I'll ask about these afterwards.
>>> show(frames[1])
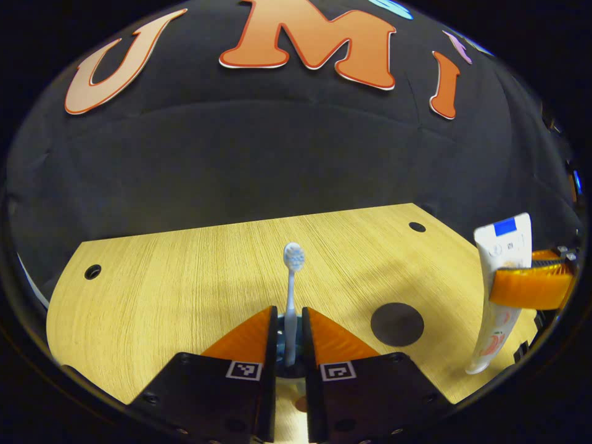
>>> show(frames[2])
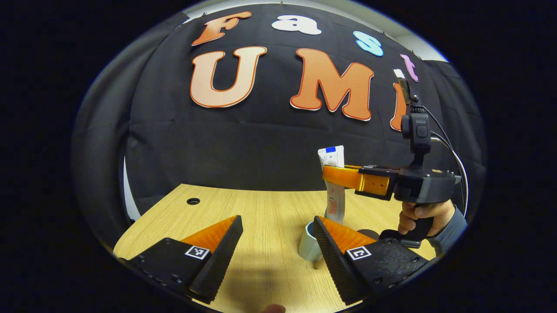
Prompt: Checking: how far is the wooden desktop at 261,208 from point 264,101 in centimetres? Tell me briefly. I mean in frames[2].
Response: About 46.9cm apart.

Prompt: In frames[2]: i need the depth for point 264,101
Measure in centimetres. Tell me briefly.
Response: Close to 50.5cm.

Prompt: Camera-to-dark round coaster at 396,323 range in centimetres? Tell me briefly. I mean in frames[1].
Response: Looks like 25.3cm.

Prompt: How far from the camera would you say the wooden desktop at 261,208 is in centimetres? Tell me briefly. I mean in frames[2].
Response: The depth is 48.9cm.

